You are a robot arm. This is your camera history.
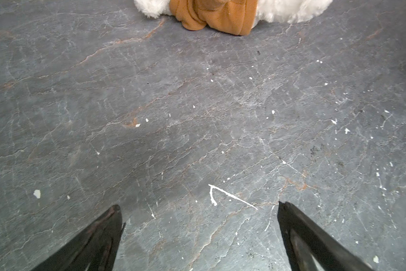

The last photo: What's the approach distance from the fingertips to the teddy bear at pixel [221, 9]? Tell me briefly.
About 243 mm.
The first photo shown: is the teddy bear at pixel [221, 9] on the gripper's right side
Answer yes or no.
Yes.
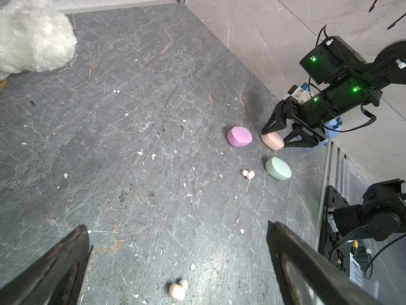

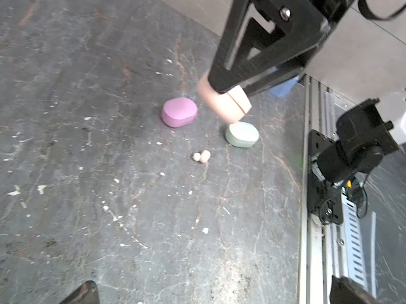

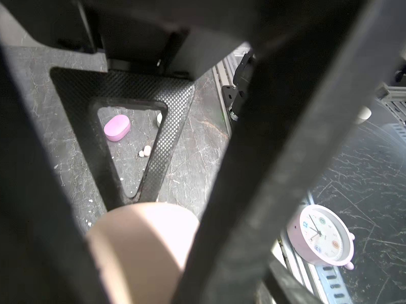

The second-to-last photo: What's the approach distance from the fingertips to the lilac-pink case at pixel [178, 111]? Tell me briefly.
Around 317 mm forward.
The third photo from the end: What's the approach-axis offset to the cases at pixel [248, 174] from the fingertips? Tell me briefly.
Approximately 250 mm.
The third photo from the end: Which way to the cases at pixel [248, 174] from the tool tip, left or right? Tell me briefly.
Right for the cases at pixel [248, 174].
